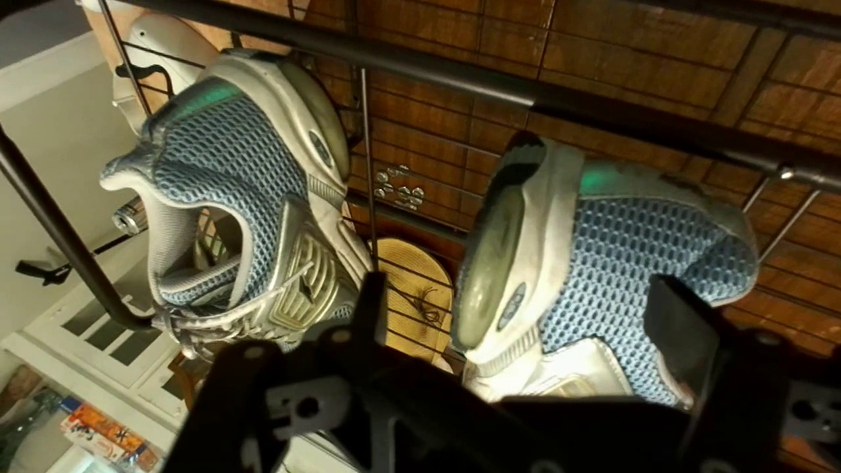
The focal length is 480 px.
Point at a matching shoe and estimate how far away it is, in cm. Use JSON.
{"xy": [240, 155], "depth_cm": 23.3}
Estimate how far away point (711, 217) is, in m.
0.176
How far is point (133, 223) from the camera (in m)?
0.958
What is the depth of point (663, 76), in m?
0.490
